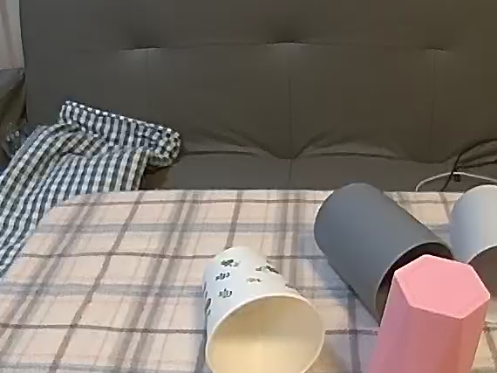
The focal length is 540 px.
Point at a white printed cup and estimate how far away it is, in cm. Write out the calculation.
Pixel: (258, 320)
Edge pixels: (207, 365), (288, 286)
Apparent size = sqrt((288 - 207)^2 + (365 - 286)^2) = 113 px
Actual size ≈ 6.8 cm
Depth = focal length * actual size / apparent size = 540 * 6.8 / 113 = 32.5 cm
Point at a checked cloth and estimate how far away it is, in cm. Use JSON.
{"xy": [57, 183], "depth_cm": 91.5}
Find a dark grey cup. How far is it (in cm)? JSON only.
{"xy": [370, 247], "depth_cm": 35.3}
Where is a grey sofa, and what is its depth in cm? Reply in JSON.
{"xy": [284, 67], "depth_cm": 101.3}
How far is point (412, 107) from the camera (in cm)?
99.1
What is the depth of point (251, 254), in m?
0.362
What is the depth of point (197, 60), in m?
1.039
